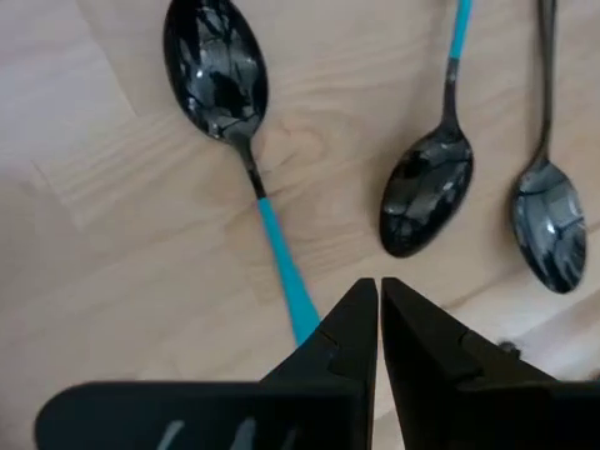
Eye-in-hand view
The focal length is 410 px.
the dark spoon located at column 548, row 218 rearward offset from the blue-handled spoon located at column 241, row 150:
28 mm
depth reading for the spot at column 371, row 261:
193 mm
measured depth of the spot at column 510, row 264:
213 mm
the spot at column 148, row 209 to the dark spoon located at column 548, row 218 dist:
185 mm
